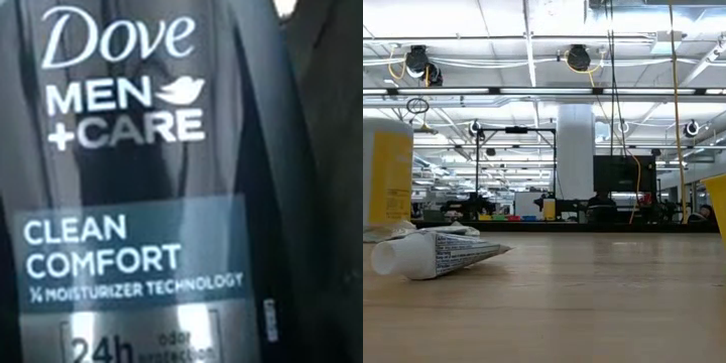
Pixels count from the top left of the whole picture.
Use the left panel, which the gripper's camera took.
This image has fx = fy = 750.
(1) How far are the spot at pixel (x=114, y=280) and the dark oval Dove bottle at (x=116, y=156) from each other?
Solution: about 1.2 cm
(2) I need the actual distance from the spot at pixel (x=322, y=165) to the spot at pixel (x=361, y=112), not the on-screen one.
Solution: about 1.1 cm
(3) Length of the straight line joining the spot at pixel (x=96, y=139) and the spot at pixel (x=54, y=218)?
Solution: about 0.9 cm
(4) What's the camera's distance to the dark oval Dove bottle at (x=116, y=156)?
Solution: about 7.4 cm
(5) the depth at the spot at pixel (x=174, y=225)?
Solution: about 7.5 cm
